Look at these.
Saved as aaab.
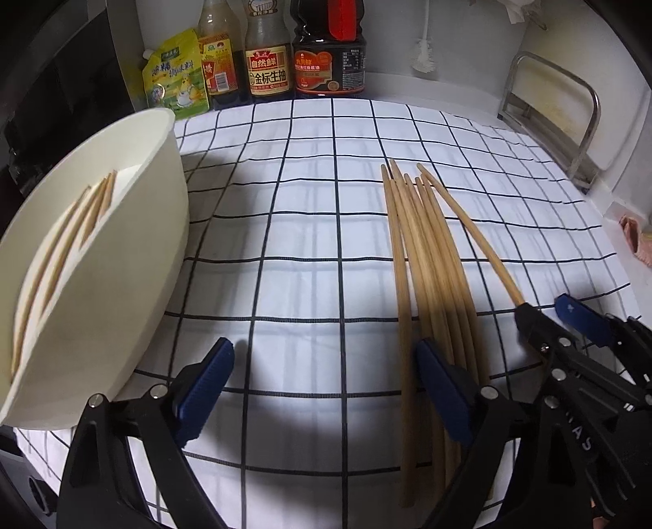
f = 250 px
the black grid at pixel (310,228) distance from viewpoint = 6.3 inches
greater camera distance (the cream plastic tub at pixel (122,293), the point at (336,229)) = The point at (336,229)
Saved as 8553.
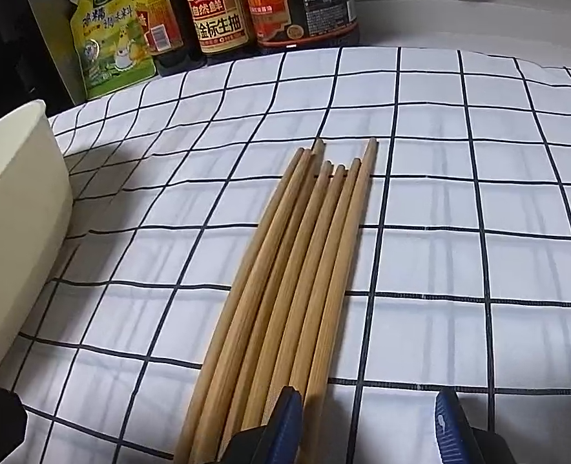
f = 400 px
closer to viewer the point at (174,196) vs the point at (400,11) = The point at (174,196)
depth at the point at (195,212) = 8.8 inches
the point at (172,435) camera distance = 5.2 inches
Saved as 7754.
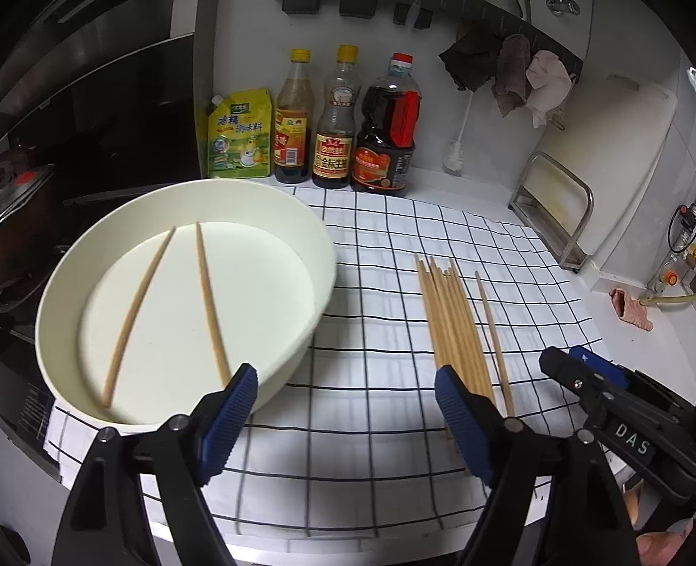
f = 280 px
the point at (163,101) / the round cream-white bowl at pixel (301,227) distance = 14.7 inches
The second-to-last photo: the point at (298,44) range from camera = 13.2 inches
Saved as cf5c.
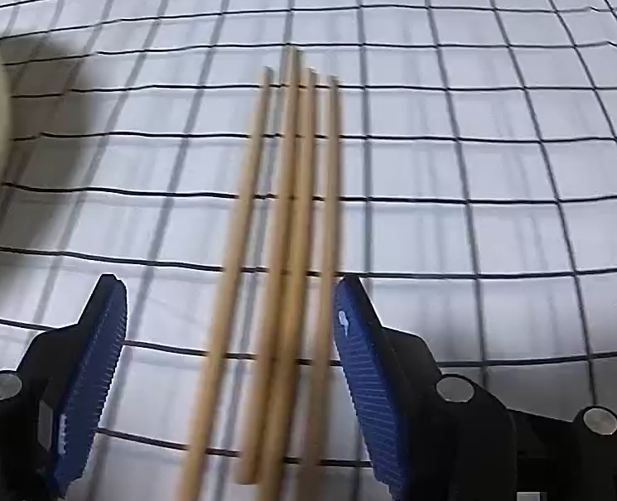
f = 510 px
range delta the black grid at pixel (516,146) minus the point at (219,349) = 1.9 inches
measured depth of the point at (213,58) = 11.4 inches
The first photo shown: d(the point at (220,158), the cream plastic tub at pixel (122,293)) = 7.4 inches
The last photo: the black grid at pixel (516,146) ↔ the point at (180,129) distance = 7.0 inches
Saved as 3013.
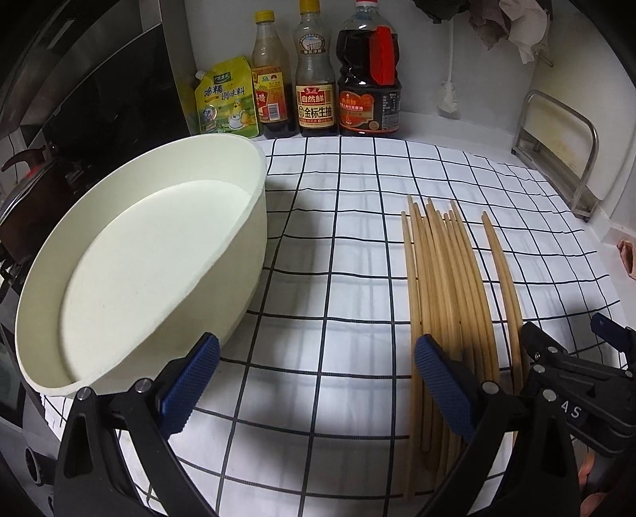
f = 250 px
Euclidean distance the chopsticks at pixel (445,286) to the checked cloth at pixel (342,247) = 3.6 inches
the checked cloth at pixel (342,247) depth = 8.0 inches
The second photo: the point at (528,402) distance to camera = 4.2 inches
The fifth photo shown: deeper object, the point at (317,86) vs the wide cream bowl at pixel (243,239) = The point at (317,86)
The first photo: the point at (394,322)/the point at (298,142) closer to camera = The point at (394,322)
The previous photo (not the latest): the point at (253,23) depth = 12.1 inches
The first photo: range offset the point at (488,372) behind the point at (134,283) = 0.8 inches
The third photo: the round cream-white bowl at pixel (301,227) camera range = 10.6 inches
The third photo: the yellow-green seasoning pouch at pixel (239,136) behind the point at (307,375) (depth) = 8.4 inches
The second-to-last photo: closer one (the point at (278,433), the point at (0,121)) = The point at (278,433)
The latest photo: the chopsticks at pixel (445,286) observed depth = 6.5 inches
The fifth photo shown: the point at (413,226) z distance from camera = 8.4 inches
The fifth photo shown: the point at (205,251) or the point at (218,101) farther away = The point at (218,101)
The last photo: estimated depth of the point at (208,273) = 3.7 inches
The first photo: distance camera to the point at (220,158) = 8.6 inches
